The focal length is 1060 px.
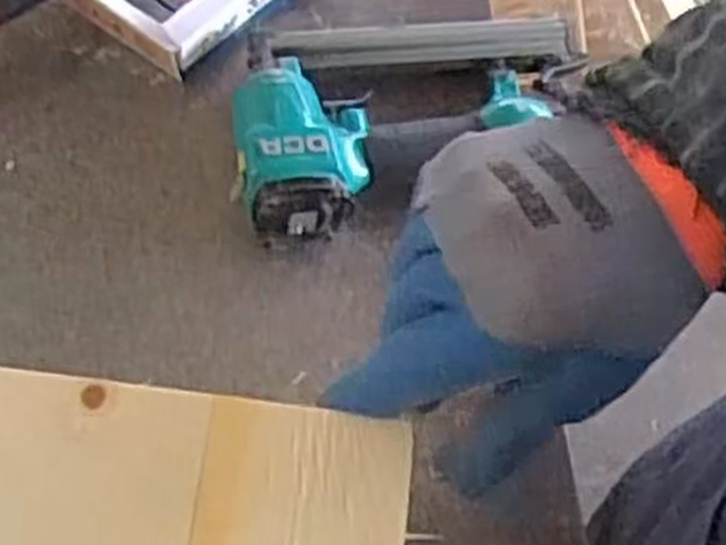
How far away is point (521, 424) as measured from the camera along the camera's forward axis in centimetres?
35.4

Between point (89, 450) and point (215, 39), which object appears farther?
point (215, 39)

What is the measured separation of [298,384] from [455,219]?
27.4cm

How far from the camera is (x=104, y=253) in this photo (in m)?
0.63

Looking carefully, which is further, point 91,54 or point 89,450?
point 91,54

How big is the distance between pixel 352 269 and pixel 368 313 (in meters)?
0.03

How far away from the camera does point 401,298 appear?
35.9 cm

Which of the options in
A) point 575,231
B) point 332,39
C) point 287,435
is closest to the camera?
point 575,231

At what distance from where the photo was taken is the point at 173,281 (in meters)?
0.62

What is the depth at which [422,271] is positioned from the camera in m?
0.35

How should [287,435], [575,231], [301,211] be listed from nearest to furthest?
[575,231] → [287,435] → [301,211]

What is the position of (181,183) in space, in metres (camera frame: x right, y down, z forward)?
(-0.114, -0.056, 0.661)

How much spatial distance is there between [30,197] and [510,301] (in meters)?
0.42

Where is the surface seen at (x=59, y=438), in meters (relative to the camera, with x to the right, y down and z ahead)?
(-0.103, 0.056, 0.360)

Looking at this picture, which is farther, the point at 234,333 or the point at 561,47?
the point at 561,47

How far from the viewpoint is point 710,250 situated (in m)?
0.34

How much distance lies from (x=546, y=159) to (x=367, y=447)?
114mm

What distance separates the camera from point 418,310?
34.9cm

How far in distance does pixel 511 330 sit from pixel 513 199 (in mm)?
40

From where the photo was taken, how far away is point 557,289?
0.33 meters

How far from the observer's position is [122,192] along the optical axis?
0.65 metres

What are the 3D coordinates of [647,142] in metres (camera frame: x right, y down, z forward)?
(0.091, -0.042, 0.342)

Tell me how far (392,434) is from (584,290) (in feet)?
0.28
